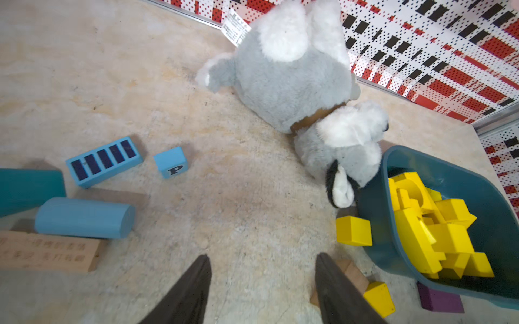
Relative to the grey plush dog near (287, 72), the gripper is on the left.
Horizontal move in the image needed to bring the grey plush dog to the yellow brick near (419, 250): right.
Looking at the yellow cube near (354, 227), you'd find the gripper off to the left in this shot.
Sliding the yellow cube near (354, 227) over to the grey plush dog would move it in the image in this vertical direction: up.
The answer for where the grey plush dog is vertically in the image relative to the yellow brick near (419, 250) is up.
